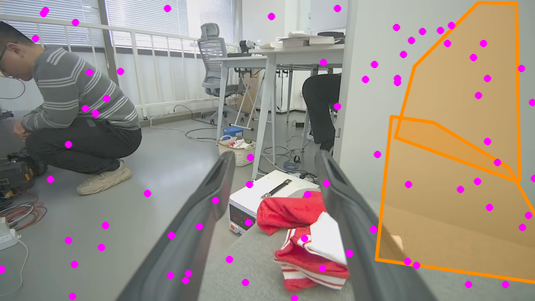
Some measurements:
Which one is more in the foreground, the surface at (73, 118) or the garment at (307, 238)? the garment at (307, 238)
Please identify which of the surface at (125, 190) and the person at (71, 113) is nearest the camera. the person at (71, 113)
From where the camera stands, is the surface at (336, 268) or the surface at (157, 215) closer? the surface at (336, 268)
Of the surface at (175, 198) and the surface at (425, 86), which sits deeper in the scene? the surface at (175, 198)
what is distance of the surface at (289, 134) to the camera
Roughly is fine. about 2379 mm
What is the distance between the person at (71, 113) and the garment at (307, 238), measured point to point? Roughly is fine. about 1297 mm
